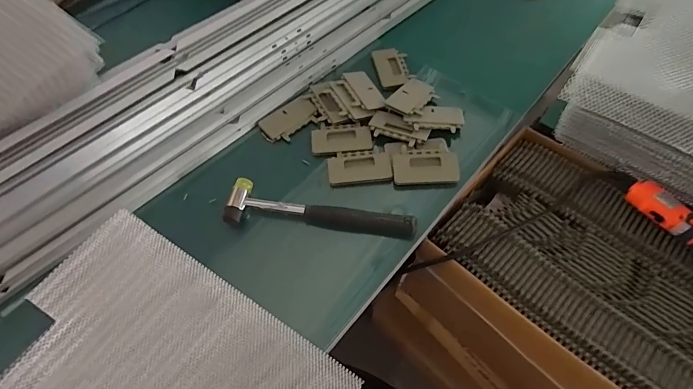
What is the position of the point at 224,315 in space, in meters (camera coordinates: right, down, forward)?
(-0.129, 0.129, 0.413)

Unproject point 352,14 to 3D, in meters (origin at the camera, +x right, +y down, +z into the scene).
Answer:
(0.010, -0.306, 0.662)

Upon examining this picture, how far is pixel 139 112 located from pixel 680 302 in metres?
0.72

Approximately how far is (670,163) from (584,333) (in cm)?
23.8

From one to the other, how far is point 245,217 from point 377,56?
1.123 ft

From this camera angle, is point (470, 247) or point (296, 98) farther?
point (296, 98)

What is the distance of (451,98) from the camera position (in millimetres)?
595

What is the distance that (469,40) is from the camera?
635 mm

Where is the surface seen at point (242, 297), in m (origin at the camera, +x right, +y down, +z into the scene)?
(-0.113, 0.112, 0.424)

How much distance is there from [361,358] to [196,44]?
0.84 m

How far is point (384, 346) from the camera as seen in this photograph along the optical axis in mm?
1019

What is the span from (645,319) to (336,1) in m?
0.63

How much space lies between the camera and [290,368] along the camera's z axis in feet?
1.33

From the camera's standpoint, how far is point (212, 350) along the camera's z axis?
0.40 metres

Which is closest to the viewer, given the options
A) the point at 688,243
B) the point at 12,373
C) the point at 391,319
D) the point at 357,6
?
the point at 12,373

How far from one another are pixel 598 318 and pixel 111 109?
665 millimetres

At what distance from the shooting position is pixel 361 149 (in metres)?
0.55

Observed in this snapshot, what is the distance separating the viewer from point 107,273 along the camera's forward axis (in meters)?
0.41

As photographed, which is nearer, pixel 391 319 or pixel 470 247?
pixel 470 247

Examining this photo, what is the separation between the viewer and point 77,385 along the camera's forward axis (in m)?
0.37

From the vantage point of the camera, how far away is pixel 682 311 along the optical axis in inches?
18.05

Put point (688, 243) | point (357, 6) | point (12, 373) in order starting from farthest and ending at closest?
point (357, 6) > point (688, 243) > point (12, 373)

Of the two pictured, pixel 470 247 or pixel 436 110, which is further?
pixel 436 110
